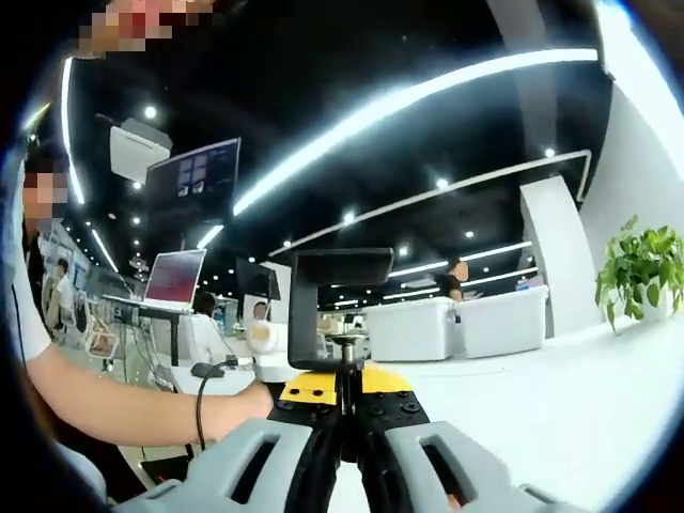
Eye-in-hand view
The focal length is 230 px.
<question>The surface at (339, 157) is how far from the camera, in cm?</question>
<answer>276.2cm</answer>
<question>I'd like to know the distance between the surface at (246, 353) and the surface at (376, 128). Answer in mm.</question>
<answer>2770mm</answer>
